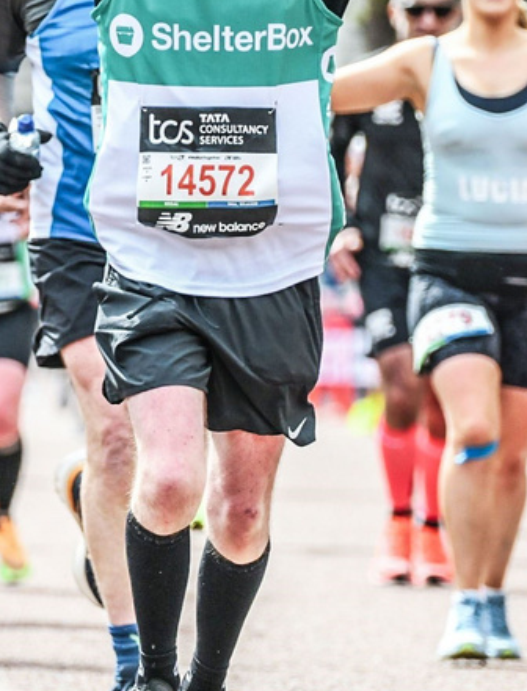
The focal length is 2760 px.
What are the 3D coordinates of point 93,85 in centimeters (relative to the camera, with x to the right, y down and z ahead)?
(-42, -64, 677)

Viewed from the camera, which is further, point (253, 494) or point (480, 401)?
point (480, 401)

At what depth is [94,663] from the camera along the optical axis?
321 inches

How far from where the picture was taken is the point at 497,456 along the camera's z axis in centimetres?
847

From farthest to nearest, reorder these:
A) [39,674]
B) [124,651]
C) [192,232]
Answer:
[39,674], [124,651], [192,232]

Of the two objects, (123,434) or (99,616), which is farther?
(99,616)

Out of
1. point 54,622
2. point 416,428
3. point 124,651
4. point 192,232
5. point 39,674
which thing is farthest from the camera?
point 416,428

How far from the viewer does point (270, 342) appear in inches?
223

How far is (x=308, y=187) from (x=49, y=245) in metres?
1.43

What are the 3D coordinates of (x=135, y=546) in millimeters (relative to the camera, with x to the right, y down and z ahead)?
(-266, 417, 5746)

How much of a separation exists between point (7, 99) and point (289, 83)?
5.52 feet

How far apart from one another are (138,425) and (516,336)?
3.14 meters

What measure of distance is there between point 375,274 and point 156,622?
608 centimetres

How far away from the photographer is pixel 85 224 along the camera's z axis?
6838 millimetres

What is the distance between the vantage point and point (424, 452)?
11121mm

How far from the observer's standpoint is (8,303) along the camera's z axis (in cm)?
1072

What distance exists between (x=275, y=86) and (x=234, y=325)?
495mm

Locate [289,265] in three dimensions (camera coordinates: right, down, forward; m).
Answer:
(0.05, -0.16, 5.66)

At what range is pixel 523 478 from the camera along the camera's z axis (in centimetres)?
846

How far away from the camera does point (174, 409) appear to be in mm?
5571

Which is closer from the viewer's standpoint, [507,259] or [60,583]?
[507,259]

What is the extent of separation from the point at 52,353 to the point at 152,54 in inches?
60.1

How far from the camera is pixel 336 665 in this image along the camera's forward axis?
823 cm
